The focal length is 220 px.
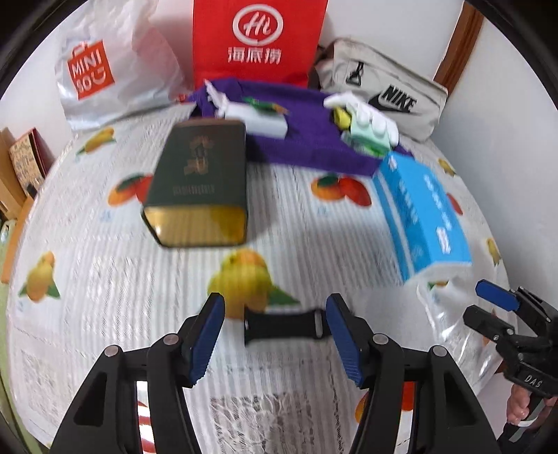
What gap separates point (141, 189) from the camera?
0.207 m

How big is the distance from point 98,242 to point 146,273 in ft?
0.247

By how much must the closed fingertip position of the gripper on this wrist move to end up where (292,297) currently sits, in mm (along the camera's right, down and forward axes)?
(15, 12, 49)

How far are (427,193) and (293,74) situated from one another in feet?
1.062

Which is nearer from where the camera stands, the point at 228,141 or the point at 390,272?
the point at 228,141

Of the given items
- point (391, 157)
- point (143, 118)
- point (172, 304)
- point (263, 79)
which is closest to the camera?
point (172, 304)

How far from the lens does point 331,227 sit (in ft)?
0.732

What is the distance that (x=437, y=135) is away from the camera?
51.8 centimetres

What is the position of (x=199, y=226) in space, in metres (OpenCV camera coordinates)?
(-0.058, -0.012, 0.156)

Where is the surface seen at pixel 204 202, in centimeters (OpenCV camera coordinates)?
(-4.8, -2.7, 13.7)

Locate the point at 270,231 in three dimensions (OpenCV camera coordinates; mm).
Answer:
(-5, -11, 208)

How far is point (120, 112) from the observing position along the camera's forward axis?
0.247 metres

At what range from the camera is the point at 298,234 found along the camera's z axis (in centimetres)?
21.1

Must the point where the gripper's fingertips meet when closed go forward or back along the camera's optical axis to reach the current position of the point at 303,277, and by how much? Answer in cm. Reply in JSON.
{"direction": "forward", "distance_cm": 6.0}

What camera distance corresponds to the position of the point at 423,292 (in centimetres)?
20.0

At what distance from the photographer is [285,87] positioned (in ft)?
1.075

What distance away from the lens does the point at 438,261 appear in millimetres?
158

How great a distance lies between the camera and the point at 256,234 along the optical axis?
8.01 inches

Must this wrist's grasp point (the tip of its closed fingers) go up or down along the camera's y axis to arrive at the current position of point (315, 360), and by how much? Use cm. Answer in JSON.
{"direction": "down", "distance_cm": 6.1}

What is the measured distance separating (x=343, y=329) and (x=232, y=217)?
10.6 cm

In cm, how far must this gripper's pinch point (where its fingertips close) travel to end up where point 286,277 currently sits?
5.8

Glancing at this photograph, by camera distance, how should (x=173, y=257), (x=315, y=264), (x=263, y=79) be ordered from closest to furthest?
(x=173, y=257)
(x=315, y=264)
(x=263, y=79)

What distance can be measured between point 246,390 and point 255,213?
6.44 inches

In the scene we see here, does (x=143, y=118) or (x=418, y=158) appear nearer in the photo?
(x=143, y=118)

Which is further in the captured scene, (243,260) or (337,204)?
(337,204)

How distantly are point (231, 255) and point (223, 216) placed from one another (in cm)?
5.1

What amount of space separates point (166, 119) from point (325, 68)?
0.338m
